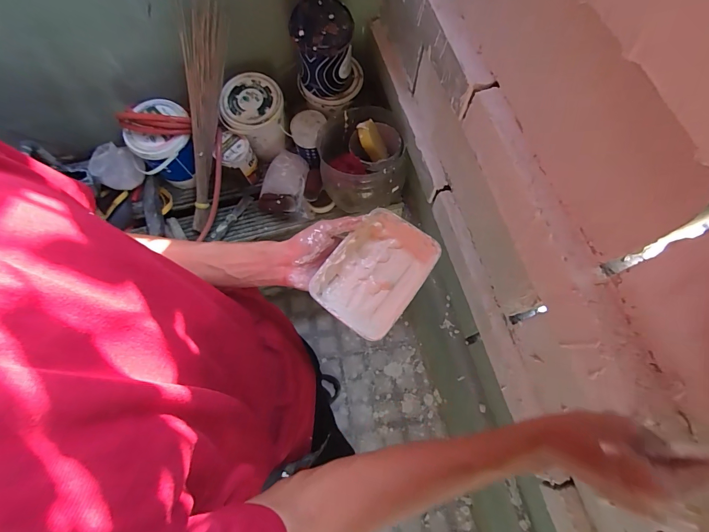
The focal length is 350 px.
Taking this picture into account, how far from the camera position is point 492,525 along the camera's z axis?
115.9 cm

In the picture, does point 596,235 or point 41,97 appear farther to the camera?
point 41,97

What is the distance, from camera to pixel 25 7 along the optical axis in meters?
0.766

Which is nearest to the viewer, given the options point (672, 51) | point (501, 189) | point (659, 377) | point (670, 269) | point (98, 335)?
point (98, 335)

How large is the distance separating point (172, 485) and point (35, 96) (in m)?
1.114

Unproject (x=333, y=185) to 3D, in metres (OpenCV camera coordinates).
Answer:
(-0.058, -0.219, 0.953)

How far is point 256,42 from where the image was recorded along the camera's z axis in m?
1.070

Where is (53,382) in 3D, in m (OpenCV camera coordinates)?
(-0.148, 0.057, 0.171)

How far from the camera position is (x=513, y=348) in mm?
676

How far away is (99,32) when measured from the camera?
82.1 centimetres

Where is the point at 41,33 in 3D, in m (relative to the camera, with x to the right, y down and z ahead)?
(-0.723, -0.538, 0.805)

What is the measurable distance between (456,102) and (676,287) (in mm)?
424

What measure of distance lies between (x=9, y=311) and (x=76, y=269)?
52mm

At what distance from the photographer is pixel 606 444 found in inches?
11.55

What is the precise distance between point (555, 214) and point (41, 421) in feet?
1.778

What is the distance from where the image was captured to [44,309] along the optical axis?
19.3 centimetres

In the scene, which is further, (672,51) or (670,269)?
(670,269)

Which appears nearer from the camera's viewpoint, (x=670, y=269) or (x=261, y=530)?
(x=261, y=530)

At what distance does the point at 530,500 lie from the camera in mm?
791

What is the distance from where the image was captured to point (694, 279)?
0.330 m

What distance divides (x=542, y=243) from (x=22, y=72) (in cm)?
120.8

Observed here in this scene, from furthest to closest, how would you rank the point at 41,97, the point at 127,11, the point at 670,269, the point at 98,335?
1. the point at 41,97
2. the point at 127,11
3. the point at 670,269
4. the point at 98,335

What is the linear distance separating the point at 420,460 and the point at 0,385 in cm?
32.6
